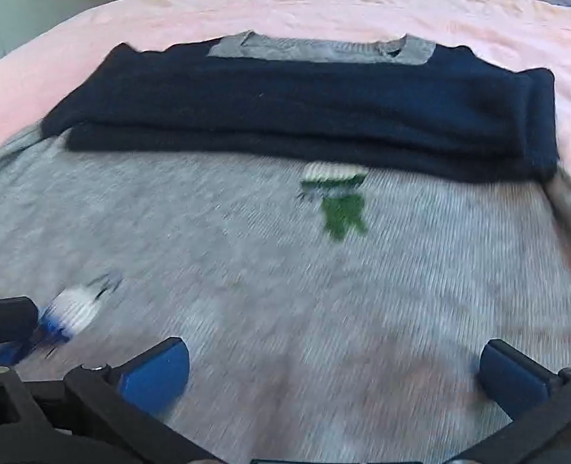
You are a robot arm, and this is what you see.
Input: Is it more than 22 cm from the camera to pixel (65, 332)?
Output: no
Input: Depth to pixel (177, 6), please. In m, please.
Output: 0.574
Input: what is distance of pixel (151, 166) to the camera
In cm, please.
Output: 25.4
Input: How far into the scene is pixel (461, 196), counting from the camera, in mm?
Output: 201
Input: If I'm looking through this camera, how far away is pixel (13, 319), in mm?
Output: 155
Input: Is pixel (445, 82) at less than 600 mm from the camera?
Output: yes
